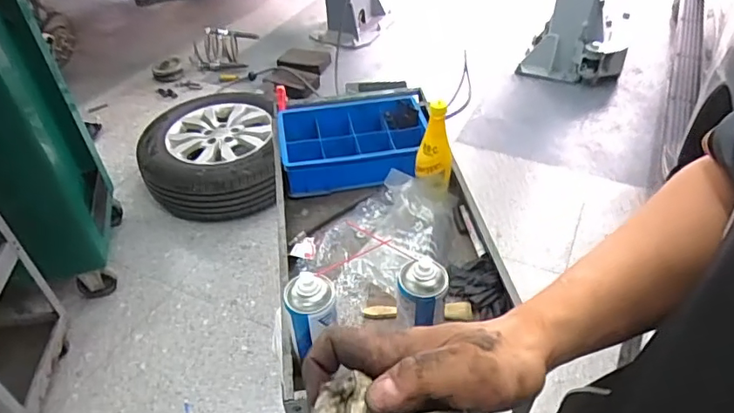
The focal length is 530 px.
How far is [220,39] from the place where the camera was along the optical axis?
2.562m

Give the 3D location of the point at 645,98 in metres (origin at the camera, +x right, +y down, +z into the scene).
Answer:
(1.207, -0.467, 2.271)

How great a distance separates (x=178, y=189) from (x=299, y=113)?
87.4cm

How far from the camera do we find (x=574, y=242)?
1760 mm

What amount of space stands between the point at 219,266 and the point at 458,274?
1159 mm

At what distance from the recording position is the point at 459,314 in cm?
79.9

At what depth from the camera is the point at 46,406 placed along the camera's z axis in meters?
1.427

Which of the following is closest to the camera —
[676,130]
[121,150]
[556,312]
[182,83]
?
[556,312]

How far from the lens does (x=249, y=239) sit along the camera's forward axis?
6.188 ft

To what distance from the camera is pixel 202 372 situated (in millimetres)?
1508

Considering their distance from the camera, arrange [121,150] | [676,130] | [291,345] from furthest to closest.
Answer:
[121,150], [676,130], [291,345]

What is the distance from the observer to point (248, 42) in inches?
103.16

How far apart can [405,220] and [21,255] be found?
1000 millimetres

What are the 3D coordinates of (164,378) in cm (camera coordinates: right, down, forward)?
(-57.2, 48.6, 148.9)

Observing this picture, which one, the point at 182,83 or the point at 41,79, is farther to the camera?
the point at 182,83

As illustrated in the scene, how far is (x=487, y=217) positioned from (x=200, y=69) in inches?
61.84

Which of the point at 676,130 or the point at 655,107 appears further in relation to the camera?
the point at 655,107

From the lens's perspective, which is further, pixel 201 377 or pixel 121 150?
pixel 121 150

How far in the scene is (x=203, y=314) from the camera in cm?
164.8

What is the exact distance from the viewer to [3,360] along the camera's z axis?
1.291 meters

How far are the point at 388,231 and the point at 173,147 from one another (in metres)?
1.318

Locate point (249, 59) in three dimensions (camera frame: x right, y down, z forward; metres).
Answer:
(-0.576, -0.721, 2.588)

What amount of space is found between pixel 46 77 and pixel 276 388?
3.502 ft
